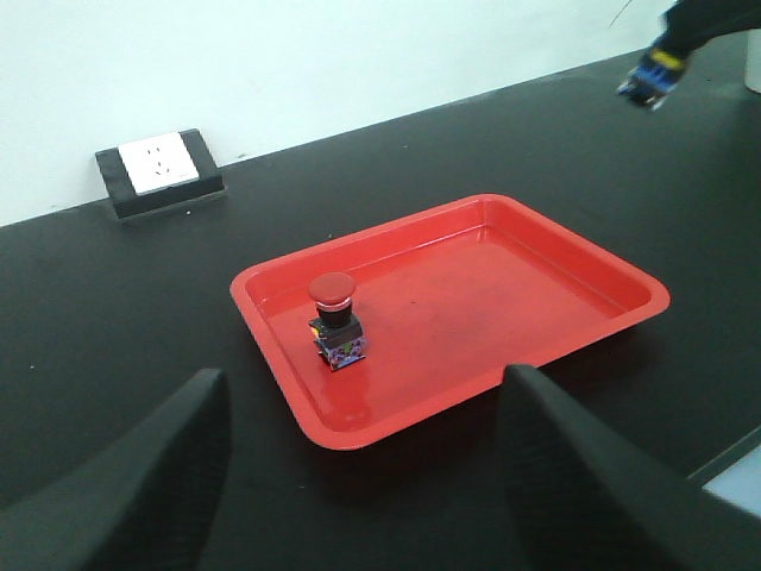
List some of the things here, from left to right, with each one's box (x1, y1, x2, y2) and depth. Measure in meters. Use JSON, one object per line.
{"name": "red tray", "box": [231, 195, 669, 450], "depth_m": 0.570}
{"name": "small bottle with red cap", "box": [308, 272, 367, 370], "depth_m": 0.483}

